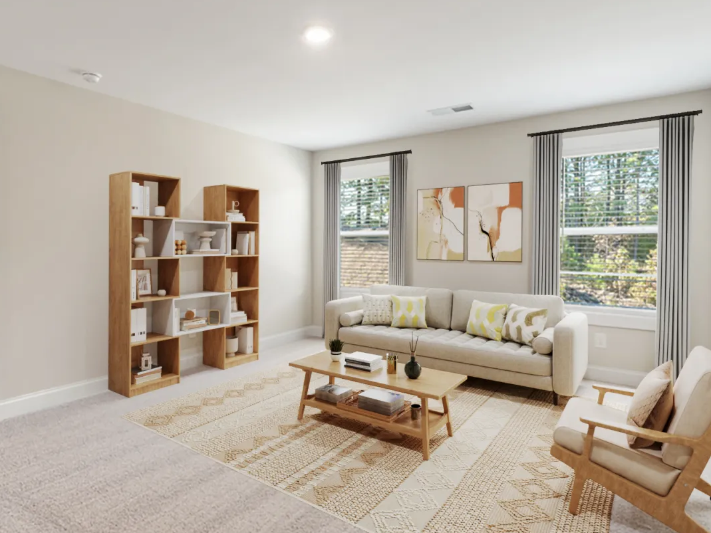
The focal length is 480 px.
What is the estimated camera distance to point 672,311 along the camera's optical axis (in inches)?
179

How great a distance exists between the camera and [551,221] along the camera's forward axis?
5.06 m

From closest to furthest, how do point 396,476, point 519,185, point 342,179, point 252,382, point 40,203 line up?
point 396,476
point 40,203
point 252,382
point 519,185
point 342,179

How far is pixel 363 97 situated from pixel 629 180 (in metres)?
2.66

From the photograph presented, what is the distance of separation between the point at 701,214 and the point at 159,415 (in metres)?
4.84

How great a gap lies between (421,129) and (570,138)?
4.95 ft

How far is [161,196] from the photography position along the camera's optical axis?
14.7 feet

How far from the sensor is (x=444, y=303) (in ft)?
17.5

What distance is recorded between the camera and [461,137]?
5.57m

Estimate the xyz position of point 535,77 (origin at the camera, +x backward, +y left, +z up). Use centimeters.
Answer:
(-394, -139, 150)

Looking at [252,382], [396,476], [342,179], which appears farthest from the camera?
[342,179]

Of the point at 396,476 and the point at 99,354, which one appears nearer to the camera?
the point at 396,476

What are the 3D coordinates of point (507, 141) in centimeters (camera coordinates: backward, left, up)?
(-530, -159, 135)

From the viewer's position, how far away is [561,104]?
4.71 m

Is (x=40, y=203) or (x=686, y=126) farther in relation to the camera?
(x=686, y=126)

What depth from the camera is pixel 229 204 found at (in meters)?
5.35

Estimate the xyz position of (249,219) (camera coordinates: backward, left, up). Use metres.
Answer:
(-5.44, 1.25, 0.55)

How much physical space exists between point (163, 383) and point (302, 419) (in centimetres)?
152

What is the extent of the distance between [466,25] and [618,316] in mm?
3250

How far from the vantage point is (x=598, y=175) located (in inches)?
196

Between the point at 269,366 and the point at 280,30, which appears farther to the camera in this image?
the point at 269,366

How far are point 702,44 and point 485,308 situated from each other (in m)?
2.59

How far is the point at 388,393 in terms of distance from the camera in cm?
344
